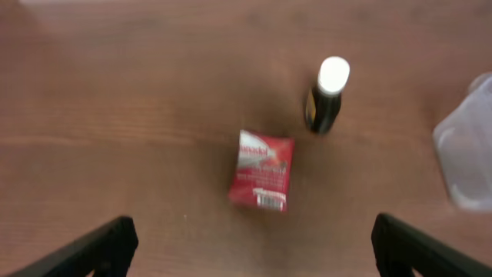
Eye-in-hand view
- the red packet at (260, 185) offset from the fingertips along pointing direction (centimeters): 16.3
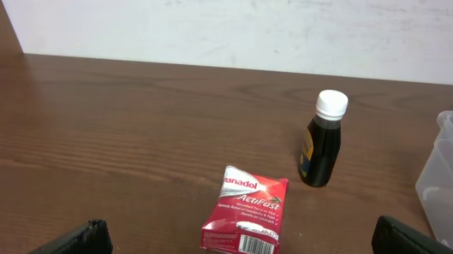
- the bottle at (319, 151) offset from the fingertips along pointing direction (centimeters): 18.7
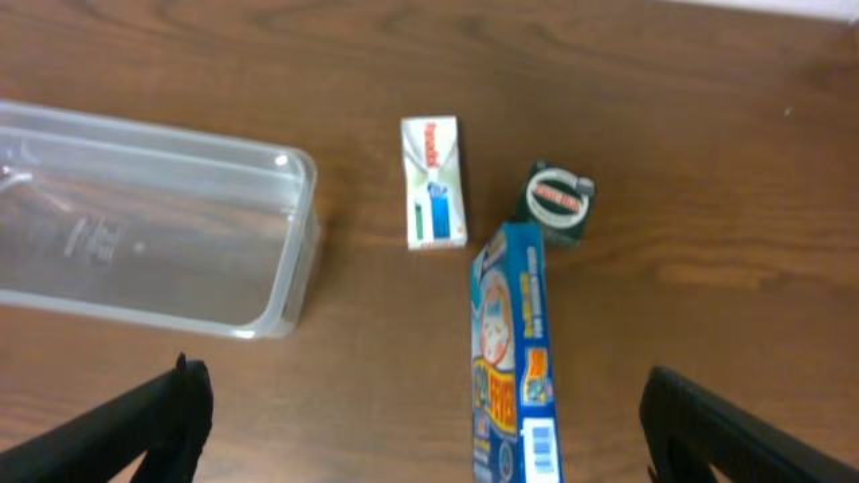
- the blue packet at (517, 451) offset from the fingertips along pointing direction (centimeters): 10.3
